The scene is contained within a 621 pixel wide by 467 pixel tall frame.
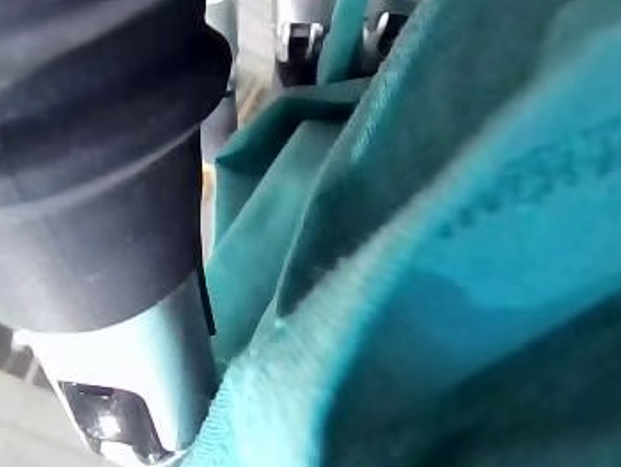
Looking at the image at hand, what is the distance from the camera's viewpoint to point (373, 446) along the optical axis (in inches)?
2.36

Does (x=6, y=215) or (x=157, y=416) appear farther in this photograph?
(x=157, y=416)

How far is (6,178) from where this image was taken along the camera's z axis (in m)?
0.046

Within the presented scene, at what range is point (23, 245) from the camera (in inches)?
2.14

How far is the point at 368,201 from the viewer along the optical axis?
0.220ft

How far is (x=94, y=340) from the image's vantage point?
0.217ft

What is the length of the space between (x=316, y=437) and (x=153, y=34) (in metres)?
0.045

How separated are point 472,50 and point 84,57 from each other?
0.040 metres

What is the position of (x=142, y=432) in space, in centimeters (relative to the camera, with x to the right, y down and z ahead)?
(-2.3, 2.8, 7.3)

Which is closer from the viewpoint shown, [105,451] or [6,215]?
[6,215]

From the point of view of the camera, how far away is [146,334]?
0.068 meters

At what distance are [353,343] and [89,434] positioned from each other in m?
0.043

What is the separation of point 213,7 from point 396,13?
0.042m

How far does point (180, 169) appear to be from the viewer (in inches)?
2.34

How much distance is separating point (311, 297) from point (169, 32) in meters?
0.035

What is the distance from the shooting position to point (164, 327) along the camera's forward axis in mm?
69

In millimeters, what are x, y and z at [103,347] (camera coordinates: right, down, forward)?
(-27, 15, 67)

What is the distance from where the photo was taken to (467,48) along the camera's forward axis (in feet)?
0.198

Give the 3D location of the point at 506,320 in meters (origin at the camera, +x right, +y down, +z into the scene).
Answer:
(0.020, 0.009, 0.060)
